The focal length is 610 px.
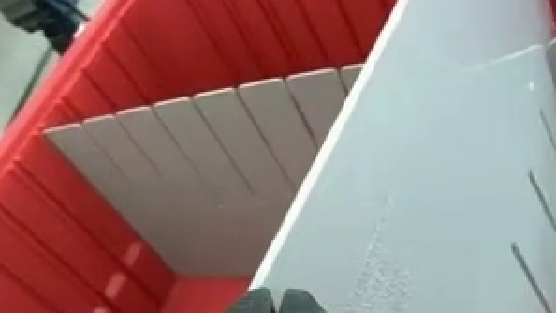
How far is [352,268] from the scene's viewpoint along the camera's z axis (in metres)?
0.134

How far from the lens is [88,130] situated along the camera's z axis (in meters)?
0.398

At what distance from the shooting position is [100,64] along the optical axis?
18.19 inches

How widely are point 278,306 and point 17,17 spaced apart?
0.874m

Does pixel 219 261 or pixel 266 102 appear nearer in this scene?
pixel 266 102

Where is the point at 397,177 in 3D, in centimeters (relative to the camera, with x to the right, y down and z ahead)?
(3.0, 0.5, 15.6)

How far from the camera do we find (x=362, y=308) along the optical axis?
135 millimetres

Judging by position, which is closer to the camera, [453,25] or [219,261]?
[453,25]

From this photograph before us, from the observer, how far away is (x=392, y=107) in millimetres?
159

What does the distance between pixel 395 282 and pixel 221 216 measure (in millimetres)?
285

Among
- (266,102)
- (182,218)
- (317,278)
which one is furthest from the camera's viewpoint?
(182,218)

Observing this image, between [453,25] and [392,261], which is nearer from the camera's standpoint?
[392,261]

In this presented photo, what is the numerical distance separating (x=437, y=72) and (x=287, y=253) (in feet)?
0.301

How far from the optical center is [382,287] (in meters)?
0.144

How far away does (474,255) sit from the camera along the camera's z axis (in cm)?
19.3

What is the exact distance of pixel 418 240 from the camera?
0.534 feet

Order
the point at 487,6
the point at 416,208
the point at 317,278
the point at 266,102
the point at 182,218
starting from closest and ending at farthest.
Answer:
1. the point at 317,278
2. the point at 416,208
3. the point at 487,6
4. the point at 266,102
5. the point at 182,218

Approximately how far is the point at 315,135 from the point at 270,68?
0.528 feet

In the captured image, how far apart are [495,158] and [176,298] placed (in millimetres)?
336

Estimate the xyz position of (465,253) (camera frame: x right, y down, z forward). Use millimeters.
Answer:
(56, 30, 188)

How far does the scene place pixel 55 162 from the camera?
42.2cm

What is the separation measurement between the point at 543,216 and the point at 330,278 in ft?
0.517

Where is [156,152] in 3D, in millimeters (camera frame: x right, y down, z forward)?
(-80, -2, 397)
